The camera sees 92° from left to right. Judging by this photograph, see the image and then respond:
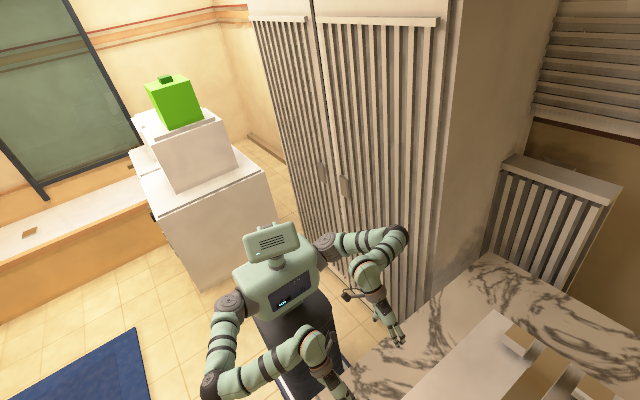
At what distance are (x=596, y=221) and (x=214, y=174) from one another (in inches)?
93.39

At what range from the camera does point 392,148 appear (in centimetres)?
129.2

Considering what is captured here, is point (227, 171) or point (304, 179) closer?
point (304, 179)

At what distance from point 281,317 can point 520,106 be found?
135.5cm

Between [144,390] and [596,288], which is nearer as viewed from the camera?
[596,288]

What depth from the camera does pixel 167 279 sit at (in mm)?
2910

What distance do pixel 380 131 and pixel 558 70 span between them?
0.702 m

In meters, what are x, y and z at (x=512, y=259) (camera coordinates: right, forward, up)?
(0.982, 1.578, -0.304)

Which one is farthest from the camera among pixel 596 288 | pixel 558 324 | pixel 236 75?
pixel 236 75

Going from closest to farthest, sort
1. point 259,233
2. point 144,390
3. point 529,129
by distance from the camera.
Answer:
point 259,233 → point 529,129 → point 144,390

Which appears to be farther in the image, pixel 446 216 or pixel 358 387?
pixel 446 216

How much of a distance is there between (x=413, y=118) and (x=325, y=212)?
3.824 ft

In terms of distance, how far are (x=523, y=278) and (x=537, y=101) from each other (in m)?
0.768

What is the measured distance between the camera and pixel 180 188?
7.922 ft

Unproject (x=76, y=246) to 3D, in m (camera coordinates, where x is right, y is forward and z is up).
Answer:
(-2.234, 2.837, -0.427)

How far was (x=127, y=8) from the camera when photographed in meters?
3.662

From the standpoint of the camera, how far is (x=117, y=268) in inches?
123.38

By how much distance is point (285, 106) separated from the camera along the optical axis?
1.915 m

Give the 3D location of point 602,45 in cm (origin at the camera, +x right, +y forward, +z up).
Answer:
(96.6, 105.7, 52.8)

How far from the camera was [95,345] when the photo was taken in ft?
8.048

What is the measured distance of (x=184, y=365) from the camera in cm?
221.3

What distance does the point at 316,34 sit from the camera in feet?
4.562

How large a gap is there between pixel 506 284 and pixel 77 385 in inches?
111.11
